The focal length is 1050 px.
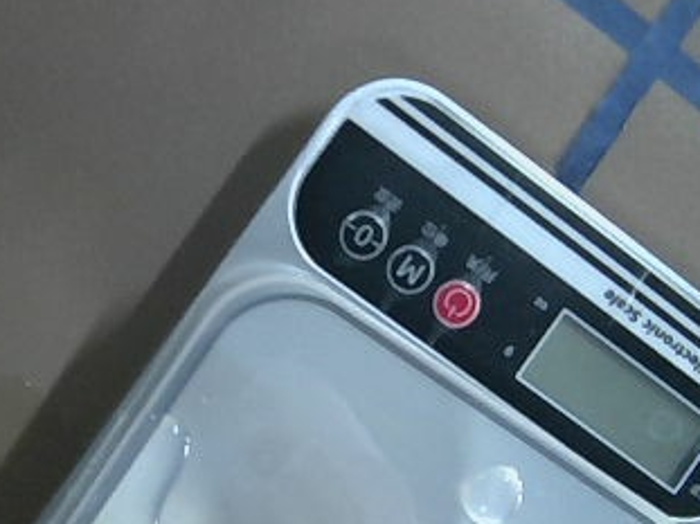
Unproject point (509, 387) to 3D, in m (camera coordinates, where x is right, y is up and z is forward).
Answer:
(0.039, -0.031, 0.262)

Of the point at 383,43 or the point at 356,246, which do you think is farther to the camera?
the point at 383,43

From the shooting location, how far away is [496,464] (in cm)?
26.0

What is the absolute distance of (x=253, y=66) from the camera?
0.26 meters

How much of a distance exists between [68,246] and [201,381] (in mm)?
50

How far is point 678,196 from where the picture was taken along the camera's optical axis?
0.975 ft

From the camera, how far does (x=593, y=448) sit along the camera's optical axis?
26.9 centimetres

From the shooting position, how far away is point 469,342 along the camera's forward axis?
258 mm

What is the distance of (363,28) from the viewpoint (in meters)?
0.27

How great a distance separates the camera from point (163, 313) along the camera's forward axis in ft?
0.86

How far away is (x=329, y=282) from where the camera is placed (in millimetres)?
248

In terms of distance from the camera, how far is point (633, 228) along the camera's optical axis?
0.29 m

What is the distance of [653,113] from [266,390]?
0.430 ft

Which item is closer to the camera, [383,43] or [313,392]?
[313,392]

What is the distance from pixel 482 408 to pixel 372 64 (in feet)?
0.30

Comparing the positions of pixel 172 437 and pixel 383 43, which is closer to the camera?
pixel 172 437

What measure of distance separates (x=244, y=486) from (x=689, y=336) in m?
0.12

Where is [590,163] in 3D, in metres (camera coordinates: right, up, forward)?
(0.063, 0.026, 0.288)

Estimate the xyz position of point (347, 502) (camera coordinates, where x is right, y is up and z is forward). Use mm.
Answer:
(-1, -58, 252)

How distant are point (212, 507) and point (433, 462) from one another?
0.178 feet

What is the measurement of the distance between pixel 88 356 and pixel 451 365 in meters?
0.09
